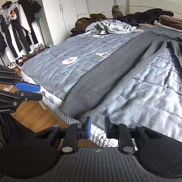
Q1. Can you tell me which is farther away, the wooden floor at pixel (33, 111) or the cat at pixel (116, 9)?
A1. The cat

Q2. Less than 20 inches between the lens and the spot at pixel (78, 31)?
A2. Nope

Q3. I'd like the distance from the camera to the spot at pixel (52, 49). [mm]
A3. 624 millimeters

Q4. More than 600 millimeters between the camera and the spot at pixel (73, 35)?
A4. Yep

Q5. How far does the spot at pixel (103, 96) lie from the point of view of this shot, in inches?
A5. 9.8 inches

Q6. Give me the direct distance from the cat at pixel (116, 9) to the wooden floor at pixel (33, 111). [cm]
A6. 192.2 centimeters

